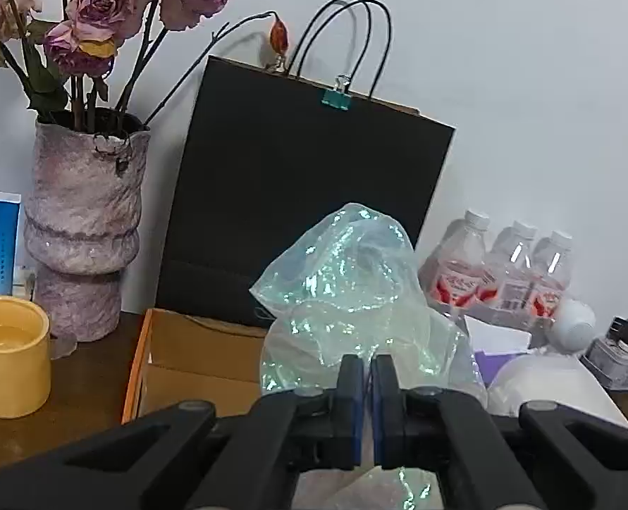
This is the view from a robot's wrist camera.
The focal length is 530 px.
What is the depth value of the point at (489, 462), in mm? Approximately 71 millimetres
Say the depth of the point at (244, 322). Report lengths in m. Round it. Approximately 0.56 metres
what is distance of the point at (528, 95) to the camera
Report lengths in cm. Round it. Approximately 63 centimetres
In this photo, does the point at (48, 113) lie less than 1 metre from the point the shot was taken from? Yes
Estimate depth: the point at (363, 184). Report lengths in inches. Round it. Approximately 21 inches
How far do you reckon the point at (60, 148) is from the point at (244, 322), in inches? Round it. Approximately 10 inches
